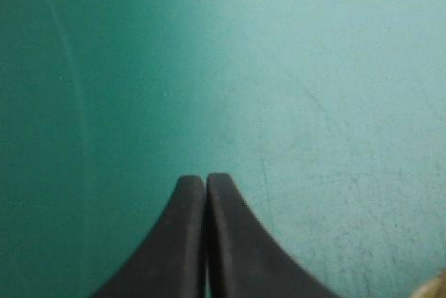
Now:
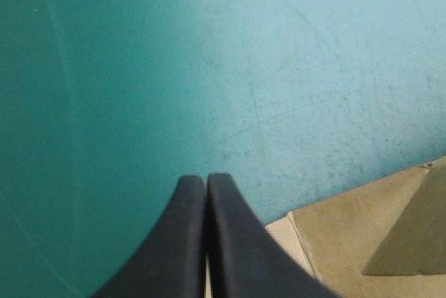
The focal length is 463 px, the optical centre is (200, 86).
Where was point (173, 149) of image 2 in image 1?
hidden
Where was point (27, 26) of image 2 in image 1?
[51, 93]
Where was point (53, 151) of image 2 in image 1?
[63, 216]
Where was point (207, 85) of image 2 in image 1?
[219, 158]
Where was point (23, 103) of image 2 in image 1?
[38, 167]
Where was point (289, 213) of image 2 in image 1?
hidden
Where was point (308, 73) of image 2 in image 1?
[318, 154]
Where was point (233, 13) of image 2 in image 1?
[247, 91]
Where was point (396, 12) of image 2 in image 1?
[405, 100]
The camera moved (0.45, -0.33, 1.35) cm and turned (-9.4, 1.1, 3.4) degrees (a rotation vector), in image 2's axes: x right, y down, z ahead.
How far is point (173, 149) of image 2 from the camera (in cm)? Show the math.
Same point in image 1: hidden, so can't triangulate
Estimated depth ≈ 35.8 cm
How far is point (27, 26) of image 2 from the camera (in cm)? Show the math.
Same point in image 1: (51, 93)
Lens distortion: small
Corrected for the turn = (51, 93) rotated by (9.4, -1.1, -3.4) degrees = (38, 26)
Parallax in x = 38 - 27 = 11 px
Pixels from centre = 38 - 200 = -162 px
Depth = (focal length · move right - pixels from centre · move ahead) / parallax = (463 · 0.45 - (-162) · 1.35) / 11 = (208.35 - (-218.7)) / 11 = 427.05 / 11 = 38.8 cm
